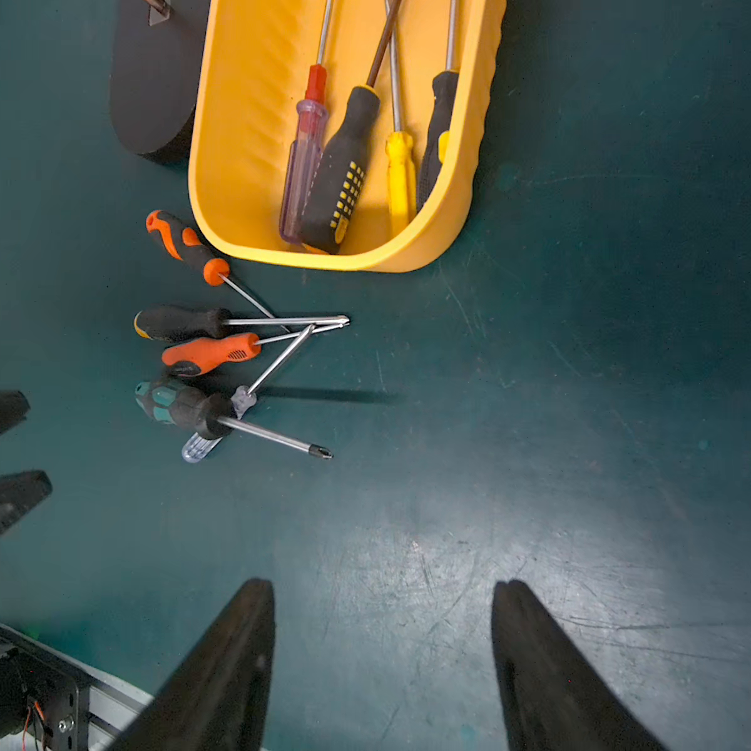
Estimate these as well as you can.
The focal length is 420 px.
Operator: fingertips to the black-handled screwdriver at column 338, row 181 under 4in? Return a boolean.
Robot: False
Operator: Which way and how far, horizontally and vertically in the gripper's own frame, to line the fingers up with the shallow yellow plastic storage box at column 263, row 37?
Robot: 2.6in left, then 5.7in up
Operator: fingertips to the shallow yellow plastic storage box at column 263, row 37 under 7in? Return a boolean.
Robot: False
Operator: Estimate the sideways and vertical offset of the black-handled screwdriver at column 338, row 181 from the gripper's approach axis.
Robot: 0.7in left, then 2.7in up
